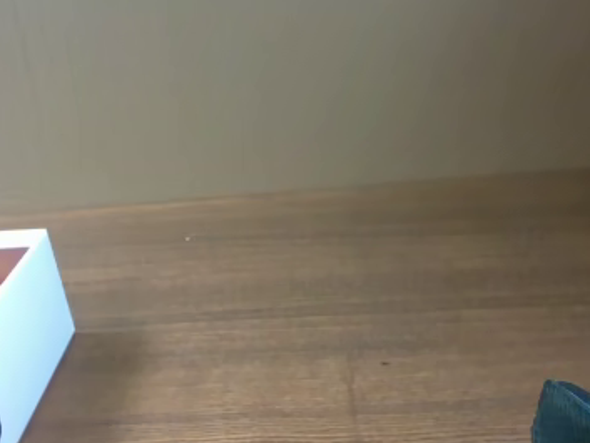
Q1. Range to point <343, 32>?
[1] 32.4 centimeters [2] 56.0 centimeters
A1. 2

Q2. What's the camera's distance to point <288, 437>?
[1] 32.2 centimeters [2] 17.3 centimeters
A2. 1

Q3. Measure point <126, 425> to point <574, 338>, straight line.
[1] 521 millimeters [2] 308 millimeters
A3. 2

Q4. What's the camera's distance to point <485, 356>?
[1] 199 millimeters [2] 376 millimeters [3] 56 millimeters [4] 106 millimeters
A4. 2

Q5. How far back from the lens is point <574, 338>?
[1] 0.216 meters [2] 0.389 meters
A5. 2

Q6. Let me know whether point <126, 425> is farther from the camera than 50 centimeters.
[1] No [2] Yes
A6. 1

